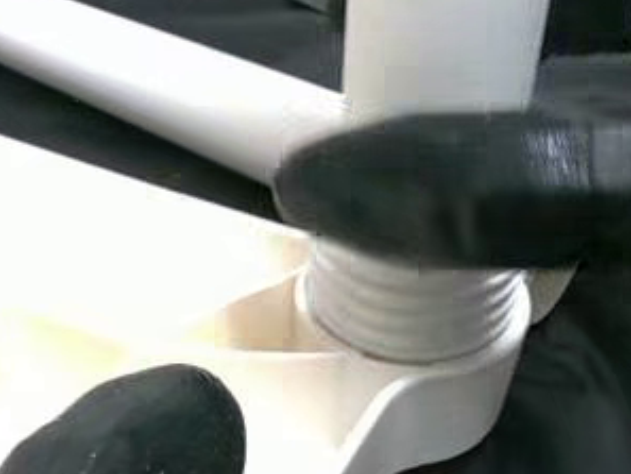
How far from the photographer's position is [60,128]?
31.7 cm

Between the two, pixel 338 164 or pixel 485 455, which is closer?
pixel 338 164

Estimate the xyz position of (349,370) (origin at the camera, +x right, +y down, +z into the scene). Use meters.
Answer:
(0.007, 0.028, 0.182)

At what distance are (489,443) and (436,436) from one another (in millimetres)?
22

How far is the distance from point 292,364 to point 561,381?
0.266ft

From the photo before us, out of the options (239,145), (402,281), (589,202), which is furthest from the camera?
(239,145)

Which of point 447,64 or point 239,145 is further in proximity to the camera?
point 239,145

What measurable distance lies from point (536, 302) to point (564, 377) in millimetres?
22

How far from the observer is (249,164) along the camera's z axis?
279 mm

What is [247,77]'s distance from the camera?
278mm

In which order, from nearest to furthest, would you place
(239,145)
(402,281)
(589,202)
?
(589,202) < (402,281) < (239,145)

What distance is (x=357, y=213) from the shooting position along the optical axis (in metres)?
0.141

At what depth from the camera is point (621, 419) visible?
211 millimetres

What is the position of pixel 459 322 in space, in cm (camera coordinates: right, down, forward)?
(3.0, 1.8, 17.7)

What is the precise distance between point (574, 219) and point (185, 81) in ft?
0.583

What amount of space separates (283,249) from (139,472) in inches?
5.94

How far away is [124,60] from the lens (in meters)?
0.293

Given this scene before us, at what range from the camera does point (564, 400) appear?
0.709 feet

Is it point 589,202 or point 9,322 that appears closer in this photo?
point 589,202

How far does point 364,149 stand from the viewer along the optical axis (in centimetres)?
13.8

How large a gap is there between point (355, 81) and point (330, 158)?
0.018 meters

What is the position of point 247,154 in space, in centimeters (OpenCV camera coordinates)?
(-2.0, -2.5, 27.5)

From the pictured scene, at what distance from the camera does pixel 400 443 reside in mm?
183
